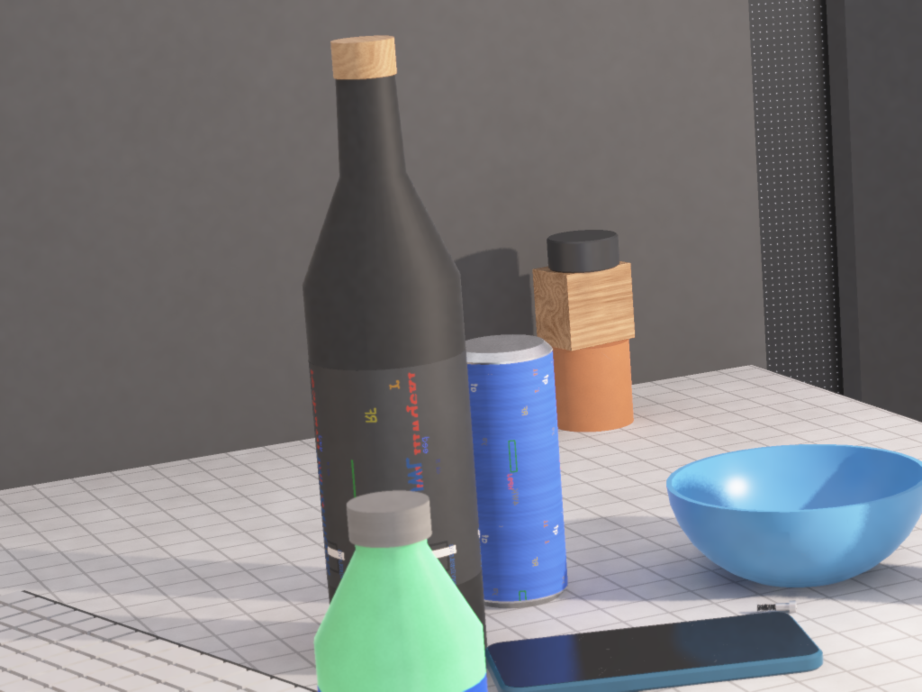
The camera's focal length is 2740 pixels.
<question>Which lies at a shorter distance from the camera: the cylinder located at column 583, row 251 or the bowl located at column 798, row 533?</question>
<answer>The bowl</answer>
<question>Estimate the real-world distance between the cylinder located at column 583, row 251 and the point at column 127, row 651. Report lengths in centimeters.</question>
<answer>~52 cm</answer>
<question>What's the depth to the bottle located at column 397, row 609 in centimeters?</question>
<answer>~98 cm</answer>
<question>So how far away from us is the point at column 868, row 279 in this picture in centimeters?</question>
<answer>~402 cm</answer>
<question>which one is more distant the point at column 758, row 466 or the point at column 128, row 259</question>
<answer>The point at column 128, row 259</answer>
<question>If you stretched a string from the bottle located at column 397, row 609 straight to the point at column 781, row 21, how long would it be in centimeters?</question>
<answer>~314 cm</answer>
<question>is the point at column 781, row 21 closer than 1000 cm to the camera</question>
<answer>Yes</answer>
